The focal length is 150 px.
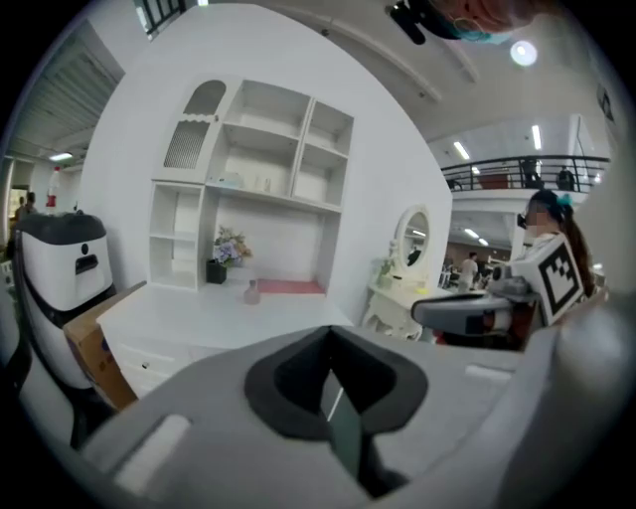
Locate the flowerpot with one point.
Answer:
(217, 270)

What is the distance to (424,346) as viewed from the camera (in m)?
0.063

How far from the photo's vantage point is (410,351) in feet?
0.205

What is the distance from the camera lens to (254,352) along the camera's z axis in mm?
66

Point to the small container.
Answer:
(252, 291)

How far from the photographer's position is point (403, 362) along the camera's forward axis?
2.15 inches

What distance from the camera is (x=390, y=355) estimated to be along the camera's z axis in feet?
0.205

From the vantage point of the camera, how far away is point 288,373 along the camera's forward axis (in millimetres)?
62

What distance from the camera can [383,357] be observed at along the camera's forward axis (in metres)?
0.061

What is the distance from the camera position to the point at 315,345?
0.277 ft

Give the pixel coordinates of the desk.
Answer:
[198, 319]
